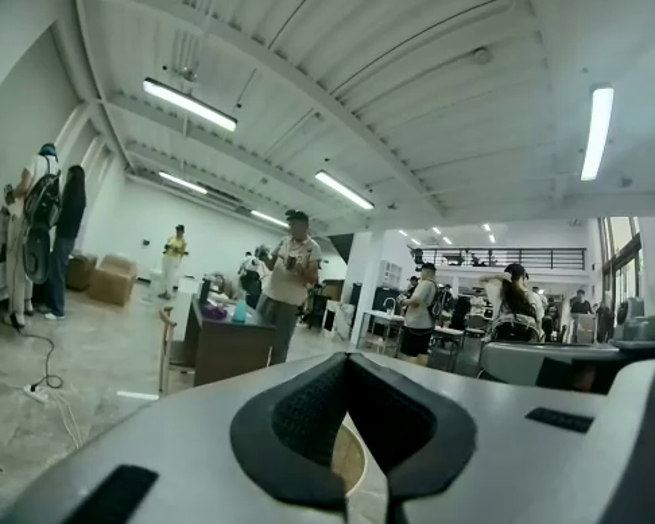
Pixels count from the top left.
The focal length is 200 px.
What depth does the camera see pixel x=466, y=105 at?
Answer:
1.32 m
What is the depth separation between pixel x=479, y=101 and pixel x=338, y=144, the farther of the two?
Answer:
1.21 m
which one closer to camera, pixel x=376, y=132 or pixel x=349, y=278?
Answer:
Pixel x=376, y=132
Depth of pixel x=493, y=174 from the viewer?
Answer:
2.05 m
dist pixel x=493, y=174 to pixel x=338, y=144?
Answer:
2.13 m
Camera distance of pixel x=376, y=220?
Answer:
4.67 m
what's the real distance pixel x=349, y=278 to pixel x=376, y=132
Answer:
3.66 m
Determine the distance from pixel x=479, y=101 to pixel x=376, y=220.
Answer:
3.48 m
